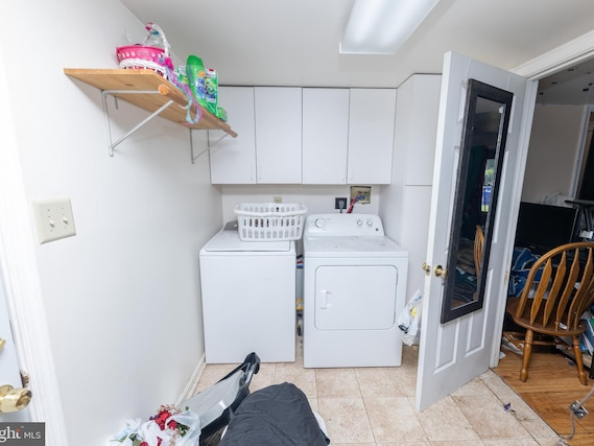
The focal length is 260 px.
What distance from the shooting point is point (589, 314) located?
1844 millimetres

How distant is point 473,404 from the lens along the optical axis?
5.18ft

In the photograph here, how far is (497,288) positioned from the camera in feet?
5.70

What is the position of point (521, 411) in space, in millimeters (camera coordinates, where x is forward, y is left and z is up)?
(1521, -1350, -1129)

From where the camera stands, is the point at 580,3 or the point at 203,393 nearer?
the point at 580,3

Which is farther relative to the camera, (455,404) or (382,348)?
(382,348)

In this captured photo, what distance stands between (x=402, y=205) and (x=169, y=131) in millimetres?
1643

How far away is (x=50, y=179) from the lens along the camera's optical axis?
2.57 feet

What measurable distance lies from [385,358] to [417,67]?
6.69ft

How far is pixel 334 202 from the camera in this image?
2524mm

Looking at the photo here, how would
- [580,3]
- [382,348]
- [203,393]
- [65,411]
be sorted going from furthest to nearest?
[382,348] > [203,393] > [580,3] > [65,411]

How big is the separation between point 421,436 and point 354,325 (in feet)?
2.23

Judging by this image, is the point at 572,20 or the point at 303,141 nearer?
the point at 572,20

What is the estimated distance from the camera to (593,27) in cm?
118

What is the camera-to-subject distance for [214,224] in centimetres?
233

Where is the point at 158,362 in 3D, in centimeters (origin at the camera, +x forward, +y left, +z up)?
(137, 71, -72)

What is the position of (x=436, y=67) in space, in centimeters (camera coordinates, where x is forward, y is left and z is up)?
(169, -92, 102)

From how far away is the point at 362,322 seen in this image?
186 centimetres

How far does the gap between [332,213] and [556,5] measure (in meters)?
1.80

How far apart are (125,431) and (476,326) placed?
1960mm

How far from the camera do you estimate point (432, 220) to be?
1367 mm

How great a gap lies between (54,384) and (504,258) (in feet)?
7.63

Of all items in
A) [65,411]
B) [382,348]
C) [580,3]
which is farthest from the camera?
[382,348]
